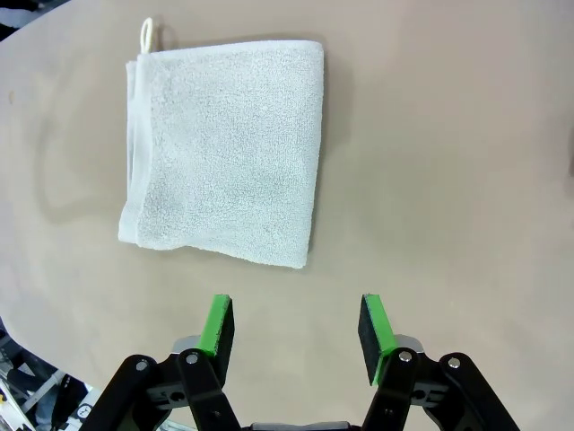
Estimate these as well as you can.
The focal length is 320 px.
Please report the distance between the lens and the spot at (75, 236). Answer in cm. Its depth is about 35.2cm.
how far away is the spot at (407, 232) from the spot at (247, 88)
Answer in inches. The distance is about 7.0in.
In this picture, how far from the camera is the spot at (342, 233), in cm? Maybe 27.2cm.
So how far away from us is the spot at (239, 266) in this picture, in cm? Its depth is about 30.5cm.
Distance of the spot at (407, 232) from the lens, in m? Around 0.259m.
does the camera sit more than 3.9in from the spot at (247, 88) Yep.
